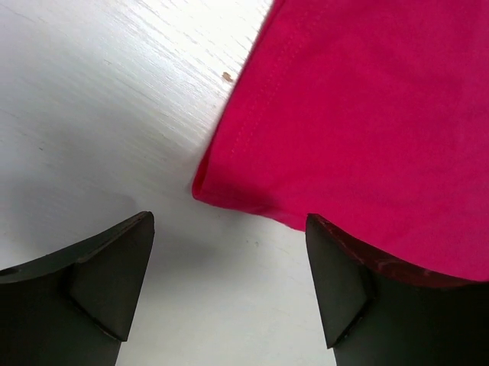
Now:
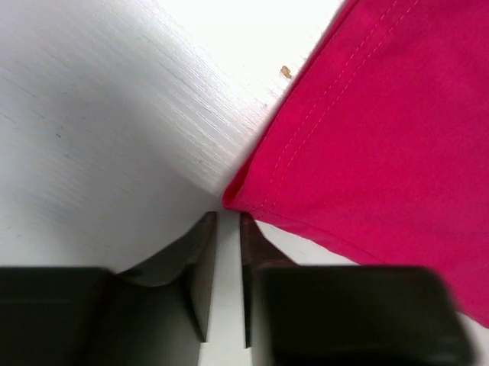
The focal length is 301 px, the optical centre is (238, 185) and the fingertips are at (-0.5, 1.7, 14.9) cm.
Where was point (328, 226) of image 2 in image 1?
[286, 204]
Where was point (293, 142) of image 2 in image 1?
[242, 135]
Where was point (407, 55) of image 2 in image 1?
[327, 53]
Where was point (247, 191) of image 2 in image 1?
[210, 182]
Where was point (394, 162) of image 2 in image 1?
[334, 144]
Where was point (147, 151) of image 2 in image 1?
[118, 155]
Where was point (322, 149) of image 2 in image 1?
[269, 138]
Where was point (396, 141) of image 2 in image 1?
[333, 126]
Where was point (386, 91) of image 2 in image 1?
[316, 85]
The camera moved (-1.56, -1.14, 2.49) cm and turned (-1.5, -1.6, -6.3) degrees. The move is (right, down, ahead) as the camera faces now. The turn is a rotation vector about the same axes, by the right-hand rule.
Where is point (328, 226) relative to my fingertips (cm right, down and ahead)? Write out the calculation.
Match in image 1: (286, 204)
Lens distortion: small
Without the rotation = (286, 204) rotated by (1.5, 1.6, 6.3) degrees = (293, 202)
Disparity in x = 293 - 328 = -35 px
Pixels from centre = 293 - 238 = 55 px
Depth = (focal length * move right - pixels from centre * move ahead) / disparity = (301 * (-1.56) - 55 * 2.49) / (-35) = (-469.56 - 136.95) / (-35) = -606.51 / (-35) = 17.3 cm
Right of the camera = (x - centre x) * depth / focal length = (328 - 238) * 17.3 / 301 = 5.2 cm
Down from the camera = (y - centre y) * depth / focal length = (226 - 185) * 17.3 / 301 = 2.4 cm
Offset = (right, down, depth) - fingertips = (5.2, 2.4, 17.3) - (-0.5, 1.7, 14.9) = (5.7, 0.7, 2.4) cm
Between the fingers? no
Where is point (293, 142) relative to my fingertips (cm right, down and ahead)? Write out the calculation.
Match in image 1: (242, 135)
Lens distortion: small
Without the rotation = (242, 135) rotated by (1.5, 1.6, 6.3) degrees = (256, 128)
Disparity in x = 256 - 293 = -37 px
Pixels from centre = 256 - 238 = 18 px
Depth = (focal length * move right - pixels from centre * move ahead) / disparity = (301 * (-1.56) - 18 * 2.49) / (-37) = (-469.56 - 44.82) / (-37) = -514.38 / (-37) = 13.9 cm
Right of the camera = (x - centre x) * depth / focal length = (293 - 238) * 13.9 / 301 = 2.5 cm
Down from the camera = (y - centre y) * depth / focal length = (142 - 185) * 13.9 / 301 = -2.0 cm
Offset = (right, down, depth) - fingertips = (2.5, -2.0, 13.9) - (-0.5, 1.7, 14.9) = (3.0, -3.7, -1.0) cm
Between the fingers? no
